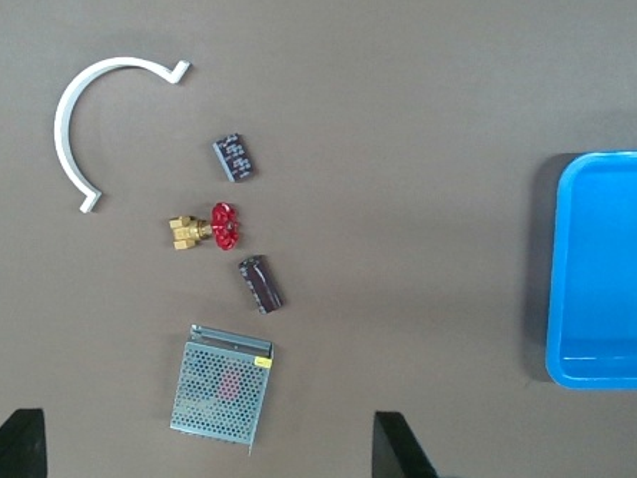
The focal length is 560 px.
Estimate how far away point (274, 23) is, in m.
0.594
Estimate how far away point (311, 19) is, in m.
0.591
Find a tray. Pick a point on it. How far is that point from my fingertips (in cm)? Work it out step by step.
Where the fingertips would meet: pixel (208, 441), depth: about 16.4 cm
Tray: pixel (624, 282), depth: about 62.1 cm
Forward = object depth - fingertip depth = 62.1 - 16.4 = 45.7 cm
Right of the fingertips: about 44.1 cm
Down from the fingertips: about -0.5 cm
Total distance = sqrt(forward^2 + right^2 + down^2) = sqrt(45.7^2 + 44.1^2 + (-0.5)^2) = 63.5 cm
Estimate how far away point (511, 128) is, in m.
0.601
